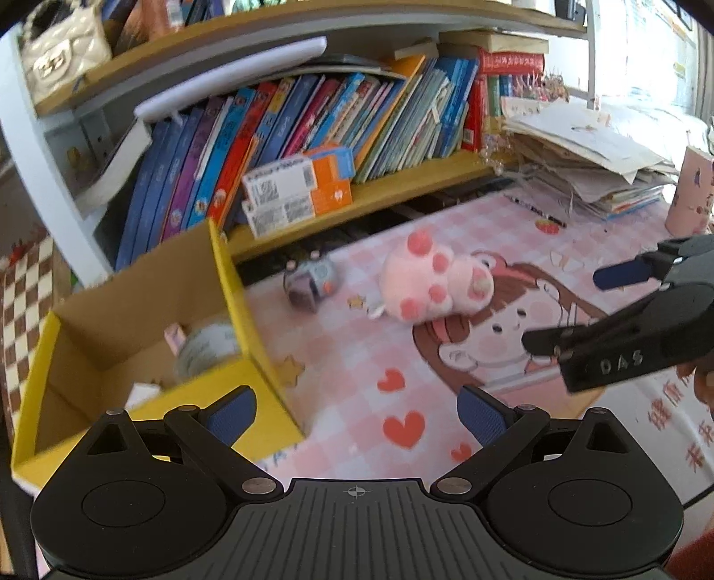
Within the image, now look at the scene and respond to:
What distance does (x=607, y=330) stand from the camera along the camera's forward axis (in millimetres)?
125

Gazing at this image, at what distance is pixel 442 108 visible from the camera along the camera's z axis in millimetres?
478

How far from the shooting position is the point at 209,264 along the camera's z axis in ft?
1.14

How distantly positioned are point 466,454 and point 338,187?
0.36m

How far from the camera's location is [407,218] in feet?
2.01

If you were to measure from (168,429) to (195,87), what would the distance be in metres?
0.32

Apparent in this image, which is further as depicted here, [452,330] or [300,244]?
[300,244]

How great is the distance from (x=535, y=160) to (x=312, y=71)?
39.2cm

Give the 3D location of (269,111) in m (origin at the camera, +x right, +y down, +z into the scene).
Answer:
(-0.119, -0.264, 0.380)

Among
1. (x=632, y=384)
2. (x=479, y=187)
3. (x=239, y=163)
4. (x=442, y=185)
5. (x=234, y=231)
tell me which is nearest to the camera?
(x=632, y=384)

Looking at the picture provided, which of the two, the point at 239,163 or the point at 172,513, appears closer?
the point at 172,513

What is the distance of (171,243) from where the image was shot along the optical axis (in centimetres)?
31.3

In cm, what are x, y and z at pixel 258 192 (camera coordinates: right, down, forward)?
(-12.3, -14.2, 38.2)

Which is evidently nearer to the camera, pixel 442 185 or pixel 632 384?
pixel 632 384

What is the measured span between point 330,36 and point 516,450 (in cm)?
67.0

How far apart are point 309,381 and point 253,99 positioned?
35.8cm

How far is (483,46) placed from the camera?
0.43 meters

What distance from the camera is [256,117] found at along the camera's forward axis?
37.6 centimetres

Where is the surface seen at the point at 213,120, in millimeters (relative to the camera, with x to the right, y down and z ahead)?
(-187, -243, 352)

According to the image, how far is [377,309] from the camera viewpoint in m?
0.35

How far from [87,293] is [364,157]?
420 mm

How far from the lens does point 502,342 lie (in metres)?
0.30

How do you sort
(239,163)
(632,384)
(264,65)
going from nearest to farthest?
(632,384), (264,65), (239,163)
